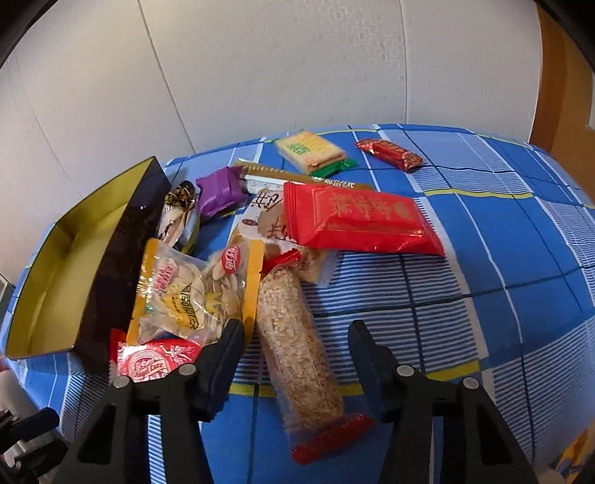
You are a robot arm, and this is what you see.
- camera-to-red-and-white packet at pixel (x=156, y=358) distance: 10.9 cm
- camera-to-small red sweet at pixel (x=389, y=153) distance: 22.5 cm
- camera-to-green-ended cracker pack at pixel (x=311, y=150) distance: 24.3 cm
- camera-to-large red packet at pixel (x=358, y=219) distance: 14.6 cm
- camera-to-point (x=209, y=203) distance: 20.9 cm
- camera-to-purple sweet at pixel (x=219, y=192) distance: 21.0 cm
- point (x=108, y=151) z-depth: 35.0 cm
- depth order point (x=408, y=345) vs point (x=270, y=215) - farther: Point (x=270, y=215)
